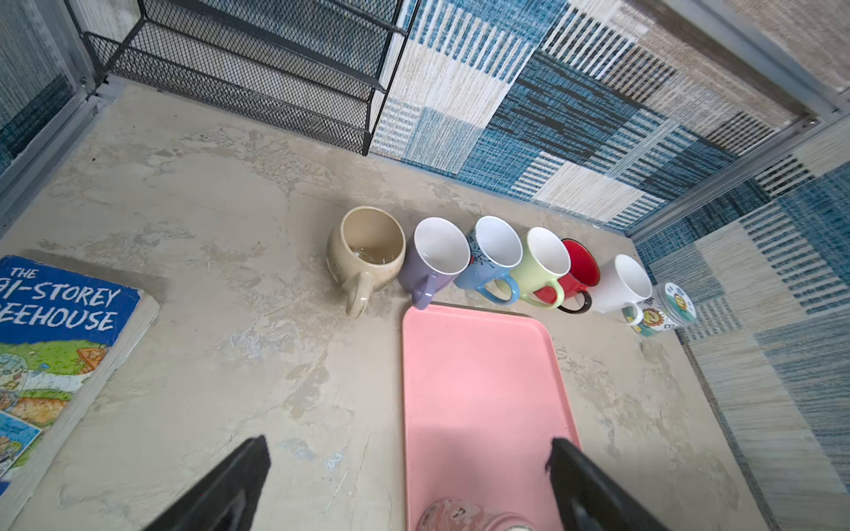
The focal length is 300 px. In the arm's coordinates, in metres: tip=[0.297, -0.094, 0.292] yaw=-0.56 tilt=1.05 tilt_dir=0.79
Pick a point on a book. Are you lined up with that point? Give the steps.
Book: at (60, 331)
Going straight down, the gripper lands at: (308, 442)
Offset right in the picture: about -0.229 m
Offset up in the picture: about 0.079 m
Picture right, in the arm's axes = (cos(yaw), sin(yaw)) = (cos(-0.56), sin(-0.56)) = (0.847, -0.531)
Picture up, in the arm's axes = (-sin(yaw), cos(yaw)) = (0.531, 0.847)
Move = offset right * picture right + offset up * picture up = -0.229 * (0.847, -0.531) + 0.079 * (0.531, 0.847) = (-0.152, 0.189) m
New position = tip + move = (0.297, -0.094) + (-0.152, 0.189) = (0.145, 0.095) m
Distance to move = sqrt((-0.152)^2 + 0.189^2) = 0.243 m
Lined up (within 0.02 m)? 0.243 >= 0.02, so no
